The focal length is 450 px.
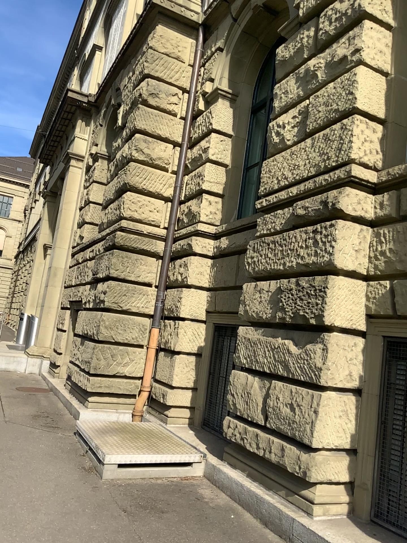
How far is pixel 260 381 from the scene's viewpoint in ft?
15.1

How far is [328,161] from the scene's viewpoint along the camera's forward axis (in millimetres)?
4461

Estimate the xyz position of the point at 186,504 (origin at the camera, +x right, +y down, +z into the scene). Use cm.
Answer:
(-15, 224, 424)

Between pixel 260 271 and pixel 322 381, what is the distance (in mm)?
1462

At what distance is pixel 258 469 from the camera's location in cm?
443

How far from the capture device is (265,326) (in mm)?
4734

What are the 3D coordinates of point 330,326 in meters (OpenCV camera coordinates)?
(1.12, 0.54, 3.97)

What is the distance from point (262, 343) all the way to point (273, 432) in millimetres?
871

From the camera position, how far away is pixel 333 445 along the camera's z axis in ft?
12.5

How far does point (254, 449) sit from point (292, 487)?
591 millimetres

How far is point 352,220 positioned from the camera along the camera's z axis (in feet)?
13.4

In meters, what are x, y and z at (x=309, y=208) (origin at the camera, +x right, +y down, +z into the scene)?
(1.07, -0.58, 4.53)

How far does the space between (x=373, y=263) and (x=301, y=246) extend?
2.26ft

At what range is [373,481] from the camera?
3.87 metres

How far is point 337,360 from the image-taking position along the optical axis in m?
3.92

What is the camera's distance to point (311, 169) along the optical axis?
468cm
